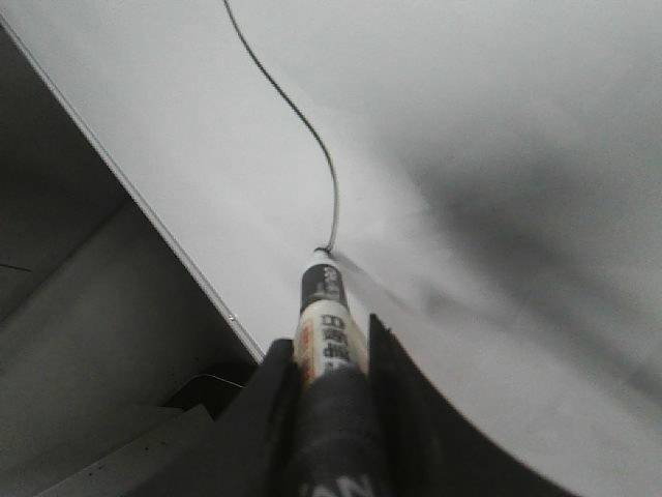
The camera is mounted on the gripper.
Looking at this photo, what's the depth of the spot at pixel 243,88?
A. 0.053 m B. 0.207 m C. 0.105 m D. 0.409 m
-> B
Please give distance of the spot at pixel 495,309 from the spot at pixel 635,31.
A. 0.090 m B. 0.184 m C. 0.373 m
-> A
In this picture, how far from the camera is the spot at pixel 302,155?
A. 0.198 m B. 0.425 m
-> A
Depth estimate for the spot at pixel 504,431, please.
A. 0.276 m B. 0.192 m
-> B
Of the two, the spot at pixel 50,41 and the spot at pixel 495,309, which is closest to the camera?
A. the spot at pixel 50,41 B. the spot at pixel 495,309
-> B
What's the camera's distance to the spot at pixel 593,100?
A. 0.225 m B. 0.058 m C. 0.114 m
-> C
